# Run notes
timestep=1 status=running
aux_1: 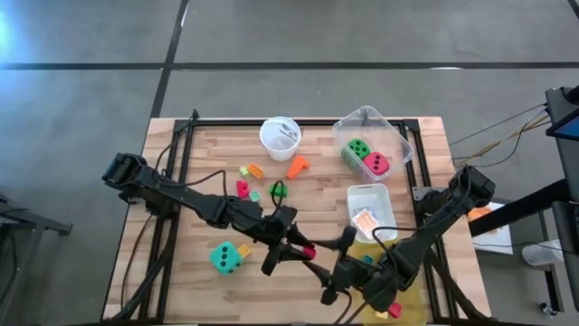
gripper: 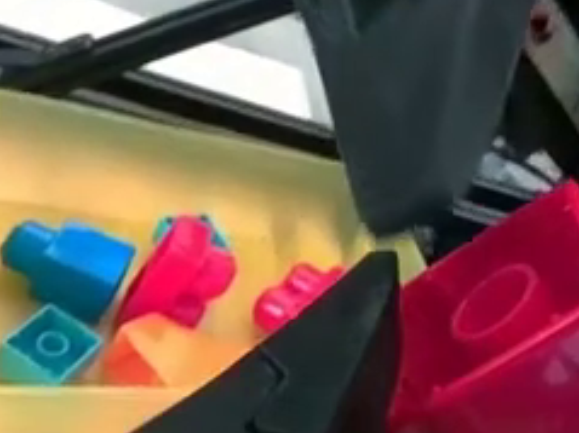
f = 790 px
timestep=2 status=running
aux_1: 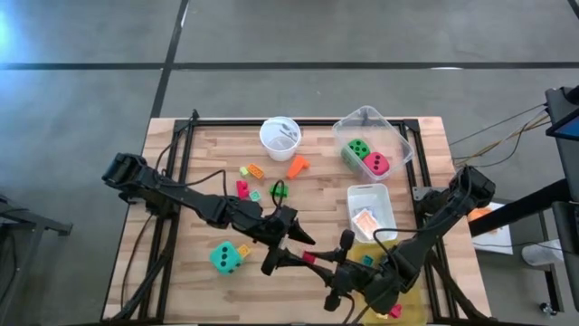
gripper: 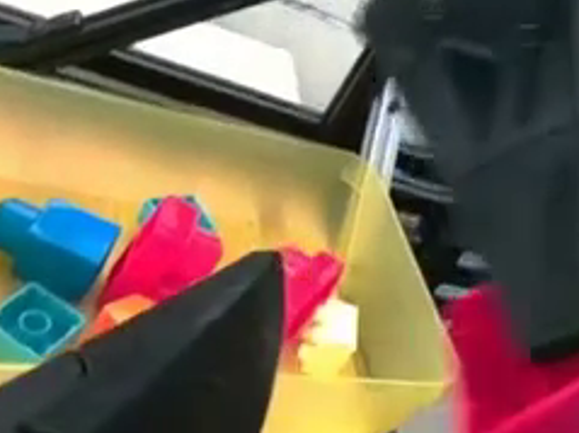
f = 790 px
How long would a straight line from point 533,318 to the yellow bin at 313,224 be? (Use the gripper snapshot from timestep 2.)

Roughly 0.465 meters.

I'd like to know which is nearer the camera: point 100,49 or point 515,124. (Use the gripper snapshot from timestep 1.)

Point 515,124.

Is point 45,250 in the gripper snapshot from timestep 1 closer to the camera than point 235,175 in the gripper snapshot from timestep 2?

Yes.

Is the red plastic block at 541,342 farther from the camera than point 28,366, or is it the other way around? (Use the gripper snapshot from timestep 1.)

Point 28,366.

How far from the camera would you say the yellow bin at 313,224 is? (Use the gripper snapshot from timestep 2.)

Roughly 0.562 meters.

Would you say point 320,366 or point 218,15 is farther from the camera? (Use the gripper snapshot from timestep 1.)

Point 218,15.

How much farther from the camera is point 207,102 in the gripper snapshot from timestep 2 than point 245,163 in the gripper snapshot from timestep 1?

0.082 meters.

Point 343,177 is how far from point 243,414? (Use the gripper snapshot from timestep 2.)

Roughly 0.455 meters.

